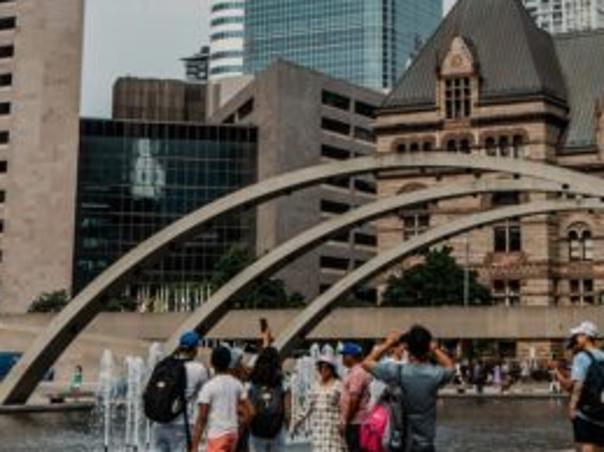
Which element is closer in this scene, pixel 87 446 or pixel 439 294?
pixel 87 446

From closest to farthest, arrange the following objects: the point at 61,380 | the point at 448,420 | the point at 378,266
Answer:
the point at 448,420 < the point at 378,266 < the point at 61,380

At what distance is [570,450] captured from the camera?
21739mm

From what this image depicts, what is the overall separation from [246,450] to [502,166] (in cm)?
2376

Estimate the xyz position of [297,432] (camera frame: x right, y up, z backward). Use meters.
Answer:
(-0.08, -4.78, -27.71)

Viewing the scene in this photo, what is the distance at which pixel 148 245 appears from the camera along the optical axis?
3816 cm

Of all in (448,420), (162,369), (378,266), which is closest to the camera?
(162,369)

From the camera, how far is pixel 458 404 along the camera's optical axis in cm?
4624

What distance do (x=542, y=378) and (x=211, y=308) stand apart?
104 ft

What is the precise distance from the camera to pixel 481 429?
3066cm

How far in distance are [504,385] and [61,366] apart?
845 inches

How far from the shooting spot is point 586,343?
13.0 metres

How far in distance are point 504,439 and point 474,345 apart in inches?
1859

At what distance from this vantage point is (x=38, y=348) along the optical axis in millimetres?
38837

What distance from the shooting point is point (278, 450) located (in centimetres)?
1213

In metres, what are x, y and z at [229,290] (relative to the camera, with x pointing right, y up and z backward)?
(-2.47, -2.21, -41.52)

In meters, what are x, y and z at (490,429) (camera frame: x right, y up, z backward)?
(4.95, -5.34, -30.70)

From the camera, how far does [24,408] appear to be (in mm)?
38662

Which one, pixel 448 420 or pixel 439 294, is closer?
pixel 448 420

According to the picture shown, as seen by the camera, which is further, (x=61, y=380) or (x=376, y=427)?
(x=61, y=380)

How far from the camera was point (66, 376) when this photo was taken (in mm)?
58427

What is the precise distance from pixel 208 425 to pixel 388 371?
2.64m

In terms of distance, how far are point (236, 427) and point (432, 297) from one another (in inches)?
2503
